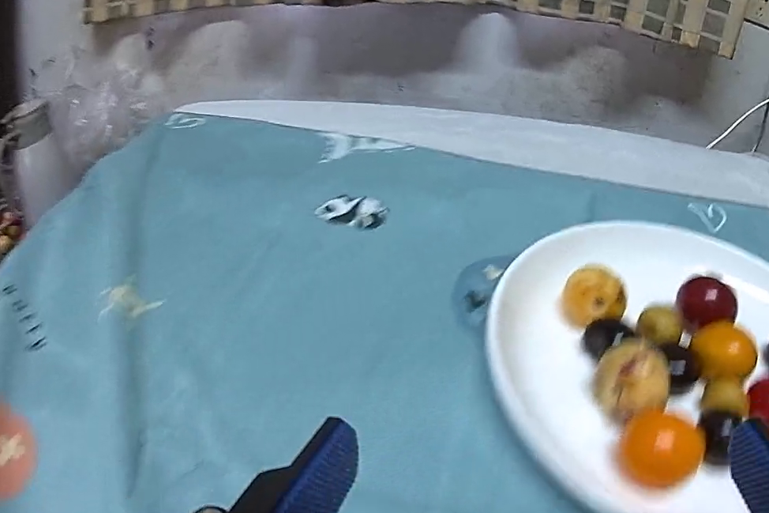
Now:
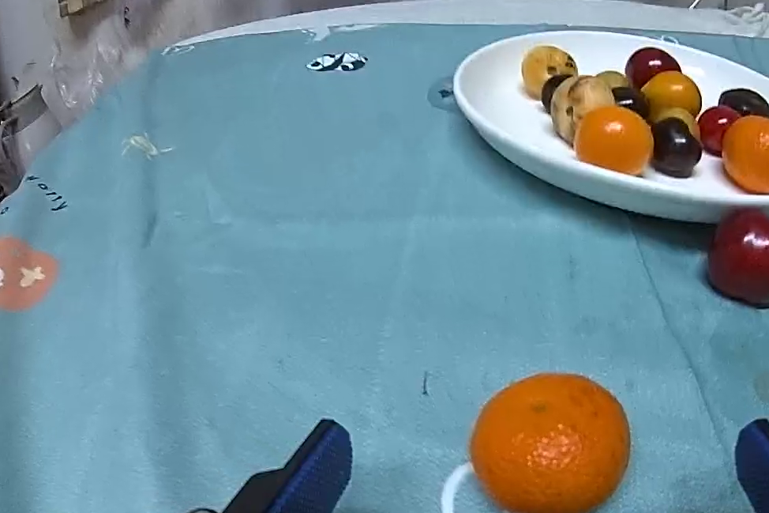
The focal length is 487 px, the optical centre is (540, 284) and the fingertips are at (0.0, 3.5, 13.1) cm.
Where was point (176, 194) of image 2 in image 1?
[164, 394]
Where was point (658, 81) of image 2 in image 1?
[715, 334]
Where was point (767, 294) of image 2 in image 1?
out of view
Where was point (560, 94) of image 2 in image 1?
[610, 364]
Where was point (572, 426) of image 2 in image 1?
out of view
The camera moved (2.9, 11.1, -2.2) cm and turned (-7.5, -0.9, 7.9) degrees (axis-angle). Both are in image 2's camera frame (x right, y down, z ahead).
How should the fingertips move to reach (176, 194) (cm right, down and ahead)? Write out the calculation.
Same point in image 1: (164, 394)
Lens distortion: too large to triangulate
Depth by eye ≈ 22.1 cm
Right of the camera ≈ -21.2 cm
Down from the camera ≈ -5.2 cm
From the fingertips = (right, down, depth) - fingertips = (-21.2, -5.2, 22.1) - (0.0, 3.5, 13.1) = (-21.2, -8.7, 9.0) cm
Would closing now pinch that exact spot? no
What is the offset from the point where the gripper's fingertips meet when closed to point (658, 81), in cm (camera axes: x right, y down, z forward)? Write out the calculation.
Same point in image 1: (715, 334)
Lens distortion: too large to triangulate
Depth by eye ≈ 28.5 cm
Right of the camera ≈ 7.5 cm
Down from the camera ≈ -12.9 cm
From the fingertips = (right, down, depth) - fingertips = (7.5, -12.9, 28.5) - (0.0, 3.5, 13.1) = (7.5, -16.4, 15.4) cm
Would closing now pinch that exact spot? no
